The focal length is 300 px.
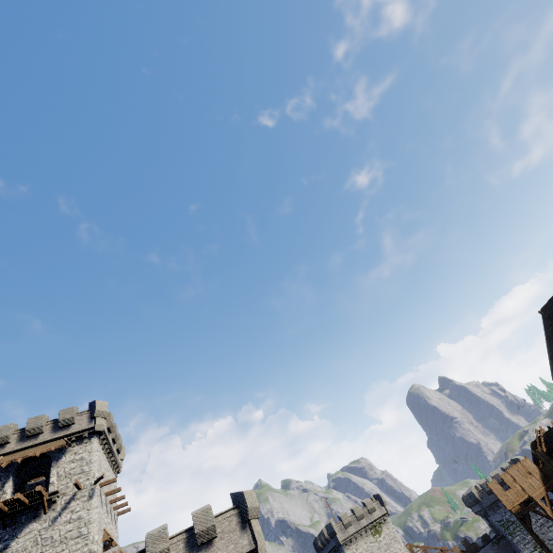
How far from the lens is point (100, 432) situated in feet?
100

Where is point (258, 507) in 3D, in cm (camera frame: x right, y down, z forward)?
(-129, 1736, 2197)

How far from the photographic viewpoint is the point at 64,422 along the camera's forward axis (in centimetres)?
2989

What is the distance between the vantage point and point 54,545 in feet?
76.0

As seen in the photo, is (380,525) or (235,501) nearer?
(235,501)

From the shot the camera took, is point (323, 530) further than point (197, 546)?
Yes

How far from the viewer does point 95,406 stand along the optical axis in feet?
103

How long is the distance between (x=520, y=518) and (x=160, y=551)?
2871 cm

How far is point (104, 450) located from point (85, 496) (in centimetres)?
589

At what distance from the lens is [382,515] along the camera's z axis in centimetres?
4874

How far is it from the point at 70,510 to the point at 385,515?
4781 cm

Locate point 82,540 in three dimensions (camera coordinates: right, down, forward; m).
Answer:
(-15.29, 20.97, 23.58)

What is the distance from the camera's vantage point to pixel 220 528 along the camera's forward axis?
20.5 m

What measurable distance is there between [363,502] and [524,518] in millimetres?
32286

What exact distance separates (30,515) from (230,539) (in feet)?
57.4

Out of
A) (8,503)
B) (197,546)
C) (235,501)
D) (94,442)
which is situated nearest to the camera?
(197,546)

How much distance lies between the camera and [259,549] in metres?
19.8

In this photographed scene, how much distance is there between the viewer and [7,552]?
74.3 feet

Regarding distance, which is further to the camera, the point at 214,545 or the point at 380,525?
the point at 380,525

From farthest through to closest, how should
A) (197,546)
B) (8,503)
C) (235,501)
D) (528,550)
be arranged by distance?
(528,550) > (8,503) > (235,501) > (197,546)

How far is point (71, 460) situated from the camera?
92.0 ft

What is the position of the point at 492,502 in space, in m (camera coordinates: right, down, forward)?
(36.55, 38.39, 48.37)

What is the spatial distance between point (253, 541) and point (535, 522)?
54409 mm
